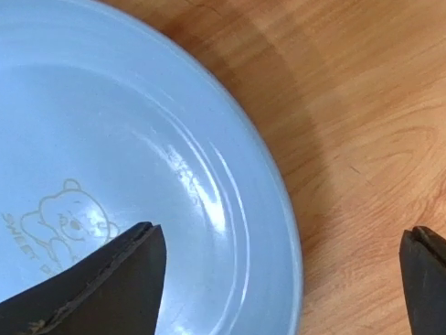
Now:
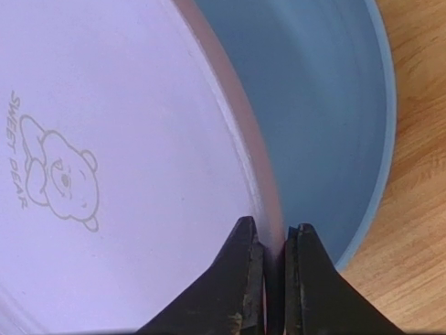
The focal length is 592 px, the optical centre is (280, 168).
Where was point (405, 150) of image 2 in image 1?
[317, 264]
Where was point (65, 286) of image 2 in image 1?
out of view
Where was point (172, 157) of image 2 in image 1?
out of view
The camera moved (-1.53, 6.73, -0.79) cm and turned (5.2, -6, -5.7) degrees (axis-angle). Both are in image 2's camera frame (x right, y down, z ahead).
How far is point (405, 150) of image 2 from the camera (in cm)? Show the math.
In image 1: (317, 264)
Lens distortion: small
Without the rotation = (317, 264) rotated by (-5.2, 6, 5.7) degrees = (368, 328)
Shift in y = 328 - 150 = 178 px
Pixels from centre = 328 - 168 = 160 px
Depth = (focal length * move down - pixels from centre * move ahead) / shift = (592 * 6.73 - 160 * (-0.79)) / 178 = (3984.16 - (-126.4)) / 178 = 4110.56 / 178 = 23.1 cm
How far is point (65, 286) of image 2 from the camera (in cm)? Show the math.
In image 1: out of view, so can't triangulate
Depth: about 20.0 cm
